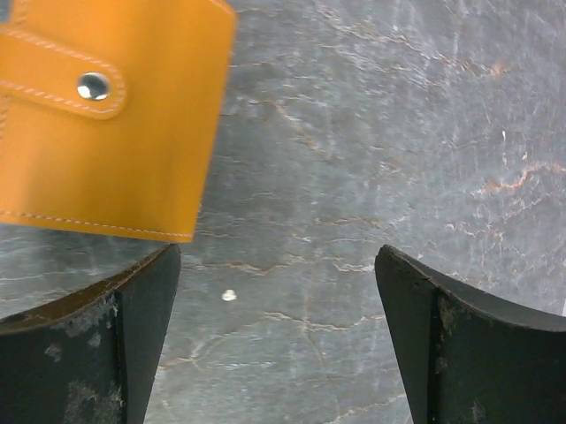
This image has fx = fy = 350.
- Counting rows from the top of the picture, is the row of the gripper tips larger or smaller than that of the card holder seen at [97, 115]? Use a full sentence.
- The row number is larger for the gripper tips.
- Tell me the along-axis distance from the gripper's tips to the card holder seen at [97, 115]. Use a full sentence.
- In the pointing direction, the distance still to close between the jaws and the card holder seen at [97, 115] is 1.0 inches.
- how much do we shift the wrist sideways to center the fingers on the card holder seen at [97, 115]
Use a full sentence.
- The left-right offset of the card holder seen at [97, 115] with respect to the end effector is 2.5 inches to the left.
